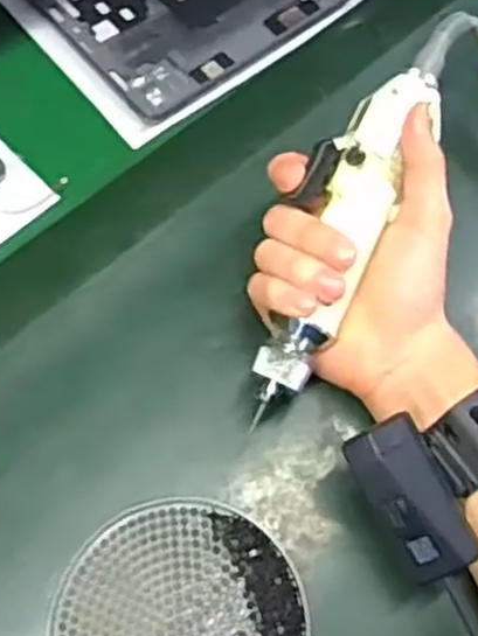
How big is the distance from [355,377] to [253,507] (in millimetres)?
81

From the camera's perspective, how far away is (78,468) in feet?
1.397

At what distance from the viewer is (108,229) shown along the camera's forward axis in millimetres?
479

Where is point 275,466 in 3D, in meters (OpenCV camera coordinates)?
(0.018, 0.074, 0.437)

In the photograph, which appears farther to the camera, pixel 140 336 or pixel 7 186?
pixel 7 186

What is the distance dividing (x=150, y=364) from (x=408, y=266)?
13.9 centimetres

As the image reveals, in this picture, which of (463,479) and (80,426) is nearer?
(463,479)

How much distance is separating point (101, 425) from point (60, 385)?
0.028 metres

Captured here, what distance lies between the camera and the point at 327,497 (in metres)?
0.429

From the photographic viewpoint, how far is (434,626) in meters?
0.409

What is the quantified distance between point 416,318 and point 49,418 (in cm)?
18.5

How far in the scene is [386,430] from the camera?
376 mm

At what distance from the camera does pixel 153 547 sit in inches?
16.22

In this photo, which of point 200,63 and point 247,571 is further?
point 200,63

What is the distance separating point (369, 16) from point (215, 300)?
8.75 inches

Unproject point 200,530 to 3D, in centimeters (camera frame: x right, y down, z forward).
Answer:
(-1.8, 10.0, 41.5)

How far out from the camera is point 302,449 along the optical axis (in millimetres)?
440

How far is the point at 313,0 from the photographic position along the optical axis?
1.782 ft

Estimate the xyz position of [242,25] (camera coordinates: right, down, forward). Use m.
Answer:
(0.002, -0.187, 0.537)

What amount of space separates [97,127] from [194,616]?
0.909ft

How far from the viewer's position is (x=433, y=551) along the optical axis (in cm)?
37.3

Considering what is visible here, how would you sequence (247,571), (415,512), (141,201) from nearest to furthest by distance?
1. (415,512)
2. (247,571)
3. (141,201)

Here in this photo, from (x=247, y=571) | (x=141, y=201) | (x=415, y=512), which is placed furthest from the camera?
(x=141, y=201)
